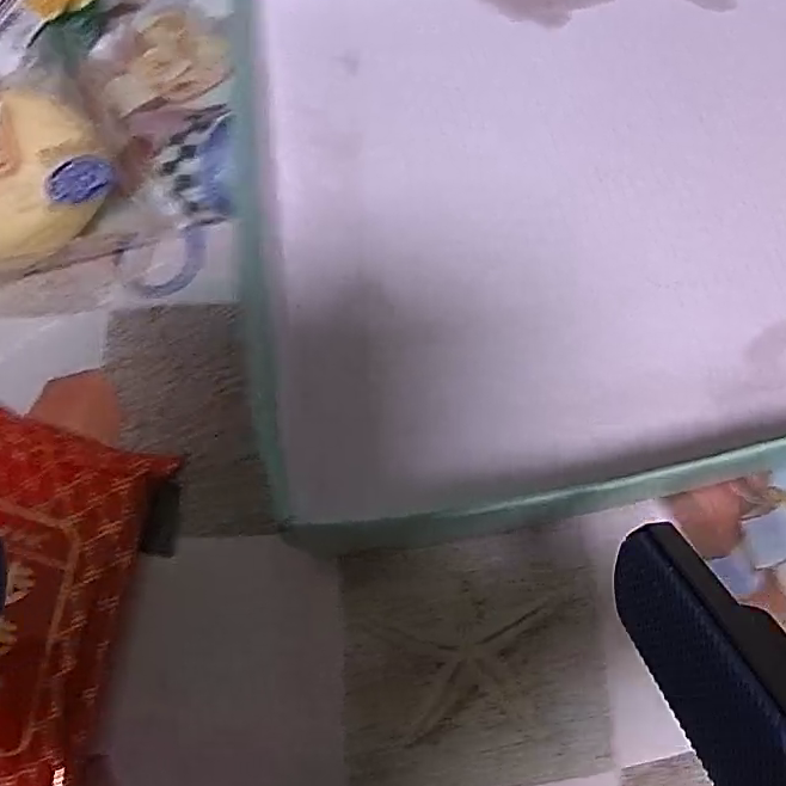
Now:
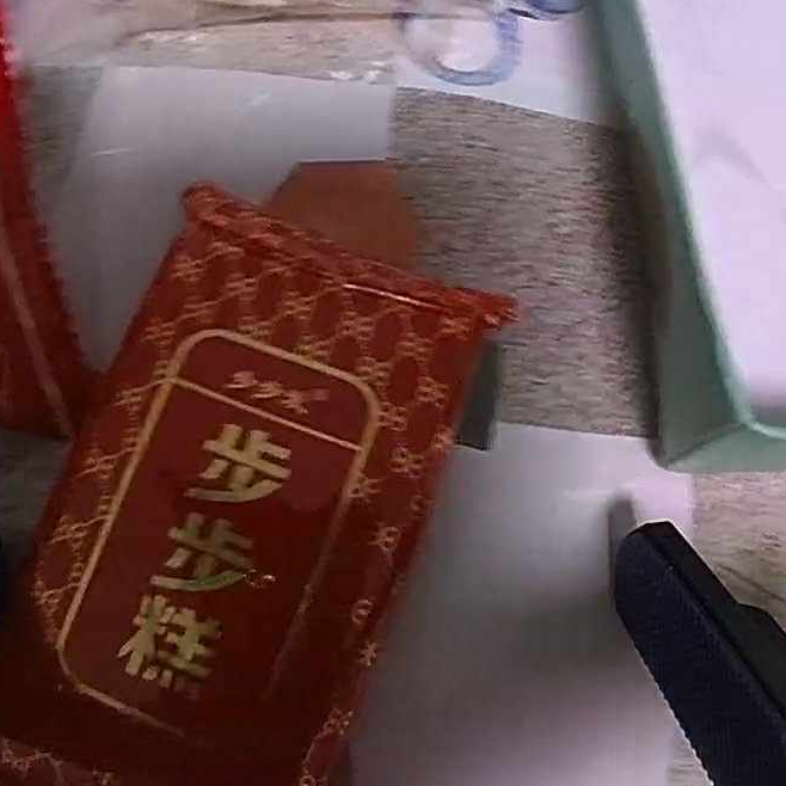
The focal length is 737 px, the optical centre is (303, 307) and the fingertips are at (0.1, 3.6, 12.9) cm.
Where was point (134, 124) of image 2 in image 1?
out of view
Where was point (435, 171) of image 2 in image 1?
[134, 368]
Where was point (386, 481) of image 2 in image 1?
[83, 587]
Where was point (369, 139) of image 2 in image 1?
[92, 352]
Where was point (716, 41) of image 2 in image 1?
[371, 198]
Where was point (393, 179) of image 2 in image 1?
[107, 380]
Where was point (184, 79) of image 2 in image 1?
out of view
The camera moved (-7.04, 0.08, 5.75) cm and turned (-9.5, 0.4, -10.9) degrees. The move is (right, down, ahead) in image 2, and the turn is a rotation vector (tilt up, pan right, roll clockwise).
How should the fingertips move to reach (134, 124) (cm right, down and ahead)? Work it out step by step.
Same point in image 1: out of view, so can't triangulate
Depth ≈ 13.9 cm
Right of the camera ≈ -3.3 cm
Down from the camera ≈ -3.6 cm
Offset = (right, down, depth) - fingertips = (-3.3, -3.6, 13.9) - (0.1, 3.6, 12.9) = (-3.4, -7.2, 1.0) cm
Is that point where the fingertips would close? no
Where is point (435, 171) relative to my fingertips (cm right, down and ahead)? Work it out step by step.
Same point in image 1: (134, 368)
Lens distortion: small
Corrected for the turn = (134, 368) rotated by (9.5, -0.4, 10.9) degrees = (131, 212)
Parallax in x = 131 - 435 = -304 px
Pixels from centre = 131 - 303 = -172 px
Depth = (focal length × move right - pixels from centre × move ahead) / parallax = (737 × (-7.04) - (-172) × 5.75) / (-304) = (-5188.48 - (-989)) / (-304) = -4199.48 / (-304) = 13.8 cm
Right of the camera = (x - centre x) × depth / focal length = (435 - 303) × 13.8 / 737 = 2.5 cm
Down from the camera = (y - centre y) × depth / focal length = (171 - 307) × 13.8 / 737 = -2.5 cm
Offset = (right, down, depth) - fingertips = (2.5, -2.5, 13.8) - (0.1, 3.6, 12.9) = (2.4, -6.1, 0.9) cm
Is that point where the fingertips would close? no
